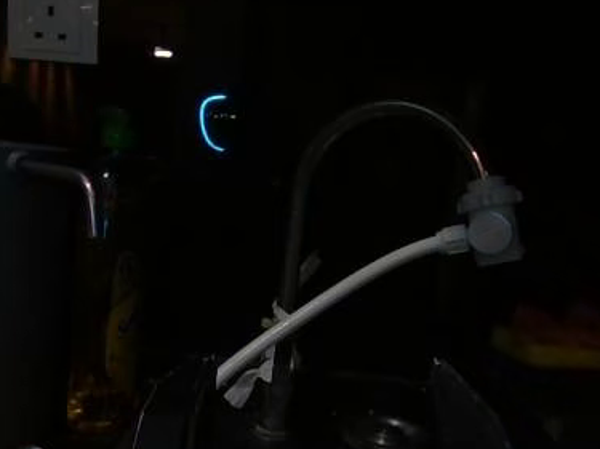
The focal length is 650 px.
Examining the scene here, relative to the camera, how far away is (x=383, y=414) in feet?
1.946

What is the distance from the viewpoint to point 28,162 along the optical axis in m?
0.443

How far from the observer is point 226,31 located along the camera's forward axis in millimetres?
580

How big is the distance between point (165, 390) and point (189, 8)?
53.5 cm

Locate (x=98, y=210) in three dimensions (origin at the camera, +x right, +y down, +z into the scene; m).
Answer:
(-0.119, -0.009, 0.382)

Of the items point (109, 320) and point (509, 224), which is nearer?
point (509, 224)

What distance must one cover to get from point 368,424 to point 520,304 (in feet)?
0.567

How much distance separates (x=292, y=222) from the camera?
540mm

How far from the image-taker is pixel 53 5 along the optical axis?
1.888 feet

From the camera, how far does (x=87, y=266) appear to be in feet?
1.690

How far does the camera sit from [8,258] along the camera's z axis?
1.502 feet

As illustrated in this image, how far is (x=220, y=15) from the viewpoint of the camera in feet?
1.897

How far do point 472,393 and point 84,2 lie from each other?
57.1 centimetres

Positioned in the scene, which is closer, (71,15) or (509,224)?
(509,224)

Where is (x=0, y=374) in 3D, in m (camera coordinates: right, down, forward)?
(-0.225, 0.112, 0.471)

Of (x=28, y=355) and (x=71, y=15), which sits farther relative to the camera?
(x=71, y=15)

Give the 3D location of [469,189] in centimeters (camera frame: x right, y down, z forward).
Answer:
(11.6, -2.4, 45.6)

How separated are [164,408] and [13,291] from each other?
42.5cm

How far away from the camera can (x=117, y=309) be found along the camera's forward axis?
52.8 cm

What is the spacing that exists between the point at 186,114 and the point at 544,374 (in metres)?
0.378

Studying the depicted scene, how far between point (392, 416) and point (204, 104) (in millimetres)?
333
